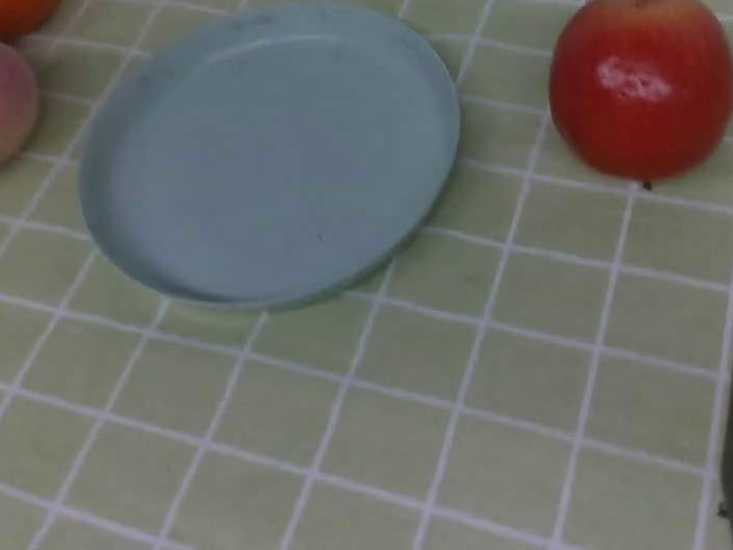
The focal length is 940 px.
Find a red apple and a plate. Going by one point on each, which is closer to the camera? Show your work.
Red apple: at (643, 76), depth ≈ 37.7 cm
Plate: at (267, 162), depth ≈ 47.1 cm
Depths: 37.7 < 47.1
Answer: red apple
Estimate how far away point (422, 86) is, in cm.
47.9
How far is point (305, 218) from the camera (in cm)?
44.6
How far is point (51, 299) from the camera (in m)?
0.445
